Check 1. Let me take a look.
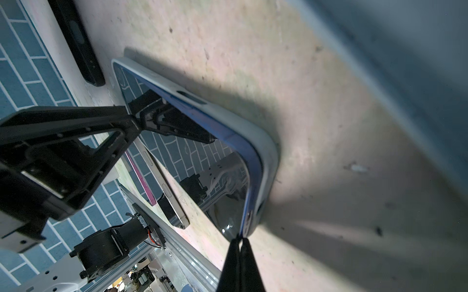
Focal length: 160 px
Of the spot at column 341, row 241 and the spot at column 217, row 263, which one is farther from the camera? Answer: spot at column 217, row 263
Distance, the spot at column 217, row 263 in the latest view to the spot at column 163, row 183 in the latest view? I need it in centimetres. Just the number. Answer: 11.0
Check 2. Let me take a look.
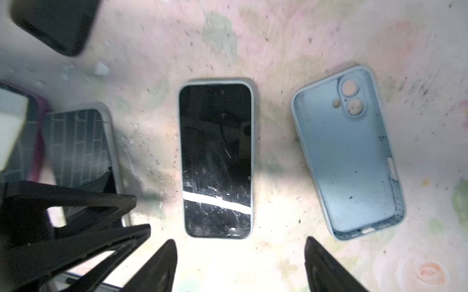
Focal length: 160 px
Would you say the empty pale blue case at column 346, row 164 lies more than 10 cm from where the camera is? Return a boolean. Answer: true
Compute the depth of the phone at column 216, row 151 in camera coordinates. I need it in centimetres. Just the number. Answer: 16.7
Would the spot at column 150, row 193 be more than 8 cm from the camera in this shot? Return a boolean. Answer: true
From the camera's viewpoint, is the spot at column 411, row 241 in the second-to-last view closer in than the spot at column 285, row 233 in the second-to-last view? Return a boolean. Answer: true
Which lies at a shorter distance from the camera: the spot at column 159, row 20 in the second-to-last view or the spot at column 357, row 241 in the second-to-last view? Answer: spot at column 357, row 241 in the second-to-last view
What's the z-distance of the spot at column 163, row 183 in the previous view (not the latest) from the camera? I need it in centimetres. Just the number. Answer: 19.4
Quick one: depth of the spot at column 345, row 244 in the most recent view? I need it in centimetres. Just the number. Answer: 17.7
